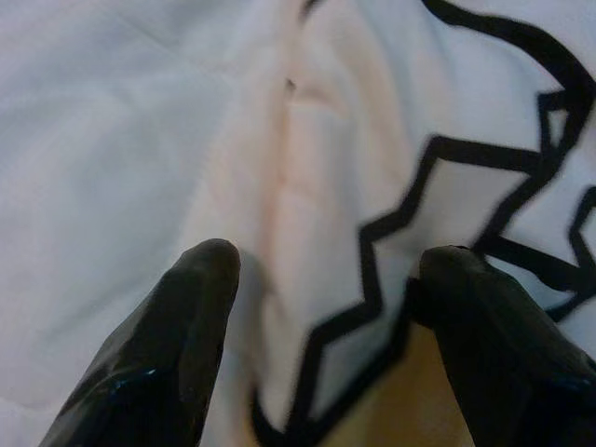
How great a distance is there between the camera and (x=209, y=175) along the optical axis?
11.7 cm

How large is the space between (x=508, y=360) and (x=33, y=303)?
0.119 metres

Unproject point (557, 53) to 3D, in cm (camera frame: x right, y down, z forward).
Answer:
(7.0, -4.7, 10.5)

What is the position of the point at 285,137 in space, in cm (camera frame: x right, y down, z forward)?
(-0.5, -2.5, 10.9)

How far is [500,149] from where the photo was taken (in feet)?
0.327

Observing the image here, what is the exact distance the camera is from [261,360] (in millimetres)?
99

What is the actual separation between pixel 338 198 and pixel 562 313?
6.9 centimetres

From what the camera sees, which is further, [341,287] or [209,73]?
[209,73]

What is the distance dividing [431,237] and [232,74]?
0.253 ft

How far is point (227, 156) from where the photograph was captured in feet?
0.378

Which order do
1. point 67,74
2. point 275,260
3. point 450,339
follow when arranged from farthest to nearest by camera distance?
point 67,74 → point 275,260 → point 450,339

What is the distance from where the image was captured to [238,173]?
0.114 metres

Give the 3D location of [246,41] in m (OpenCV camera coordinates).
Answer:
(-0.018, -0.057, 0.118)

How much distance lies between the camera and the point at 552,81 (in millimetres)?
104

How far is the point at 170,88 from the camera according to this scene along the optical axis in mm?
122

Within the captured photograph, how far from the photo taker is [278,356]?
98mm

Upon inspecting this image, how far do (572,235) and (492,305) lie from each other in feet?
0.161

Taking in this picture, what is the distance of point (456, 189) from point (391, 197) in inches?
0.68

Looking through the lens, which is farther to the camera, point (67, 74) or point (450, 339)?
point (67, 74)

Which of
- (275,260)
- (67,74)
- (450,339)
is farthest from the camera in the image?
(67,74)

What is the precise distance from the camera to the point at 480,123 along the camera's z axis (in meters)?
0.101

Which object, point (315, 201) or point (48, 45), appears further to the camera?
point (48, 45)
